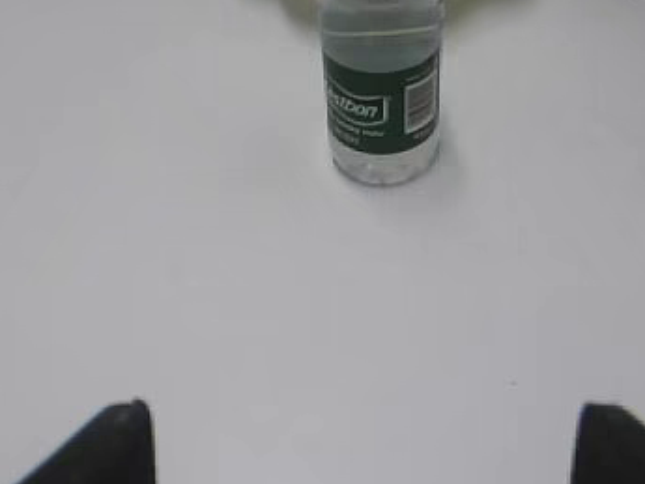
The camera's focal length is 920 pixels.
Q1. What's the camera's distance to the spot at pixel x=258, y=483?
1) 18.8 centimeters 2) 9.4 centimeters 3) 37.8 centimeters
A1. 3) 37.8 centimeters

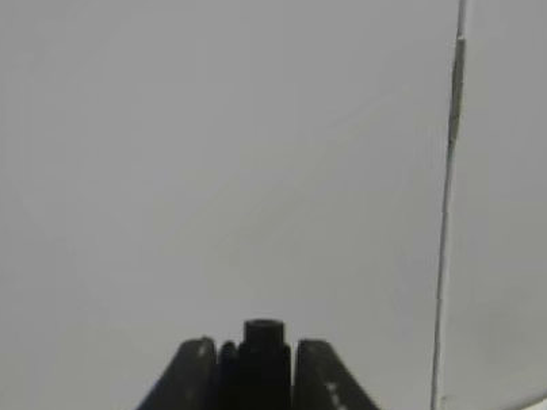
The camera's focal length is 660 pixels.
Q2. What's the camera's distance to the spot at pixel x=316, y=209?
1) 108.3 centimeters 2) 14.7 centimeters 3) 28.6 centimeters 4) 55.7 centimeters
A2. 3) 28.6 centimeters

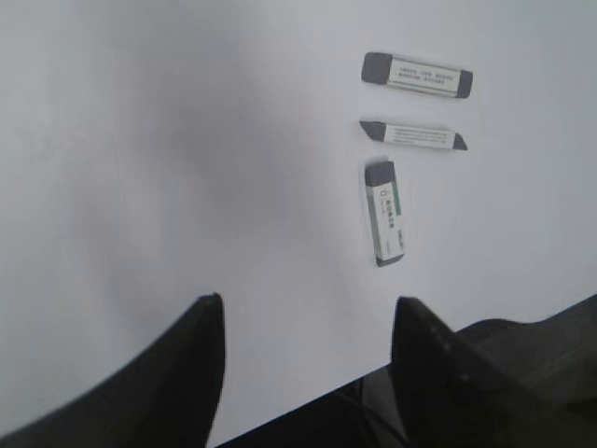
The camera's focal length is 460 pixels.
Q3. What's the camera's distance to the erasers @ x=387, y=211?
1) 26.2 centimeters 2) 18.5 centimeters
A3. 1) 26.2 centimeters

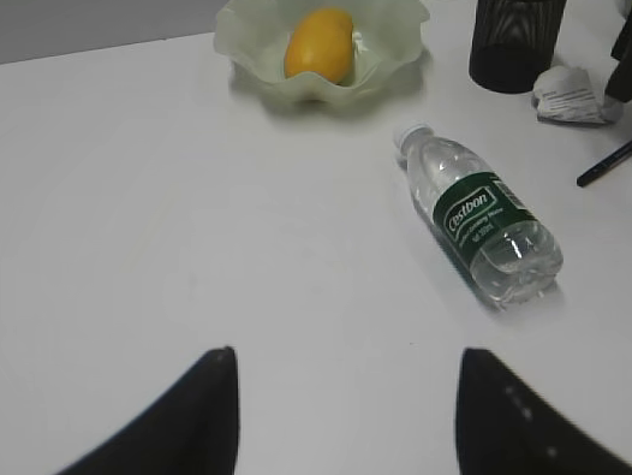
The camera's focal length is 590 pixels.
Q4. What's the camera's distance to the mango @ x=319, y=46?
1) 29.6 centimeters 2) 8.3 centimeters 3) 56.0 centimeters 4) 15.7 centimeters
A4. 3) 56.0 centimeters

